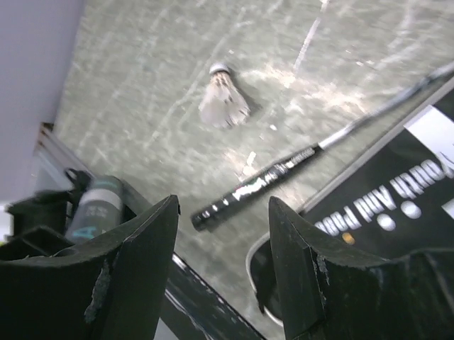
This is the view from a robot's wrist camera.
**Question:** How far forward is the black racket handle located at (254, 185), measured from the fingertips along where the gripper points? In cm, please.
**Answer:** approximately 13.0 centimeters

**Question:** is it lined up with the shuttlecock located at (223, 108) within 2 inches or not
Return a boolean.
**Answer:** false

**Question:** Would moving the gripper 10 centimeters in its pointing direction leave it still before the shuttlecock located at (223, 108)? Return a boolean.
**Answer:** true

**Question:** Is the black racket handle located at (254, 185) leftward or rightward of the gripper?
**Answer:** right

